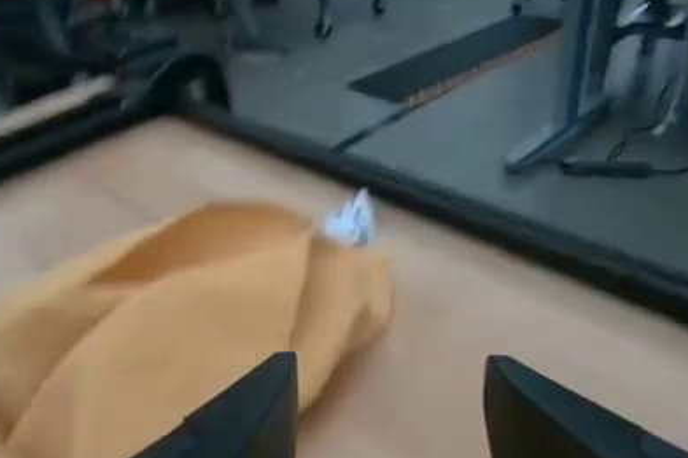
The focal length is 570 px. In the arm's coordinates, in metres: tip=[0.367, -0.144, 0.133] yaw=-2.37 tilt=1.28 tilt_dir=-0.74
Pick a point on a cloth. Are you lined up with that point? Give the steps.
Cloth: at (81, 364)
Where the gripper would land if lowered vertically: below the image
Gap right in the image ≈ -0.138 m
Gap up in the image ≈ 0.094 m
Image right, in the arm's axes = (cos(yaw), sin(yaw)) = (cos(-2.37), sin(-2.37)) = (-0.717, -0.697)
Image up, in the arm's axes = (-sin(yaw), cos(yaw)) = (0.697, -0.717)
Move = gap right * image right + gap up * image up = -0.138 * (-0.717, -0.697) + 0.094 * (0.697, -0.717) = (0.164, 0.029) m
Target = tip + move = (0.367, -0.144) + (0.164, 0.029) = (0.531, -0.115) m
Length of the move = sqrt(0.164^2 + 0.029^2) = 0.167 m
Lined up (within 0.02 m)? 0.167 >= 0.02, so no
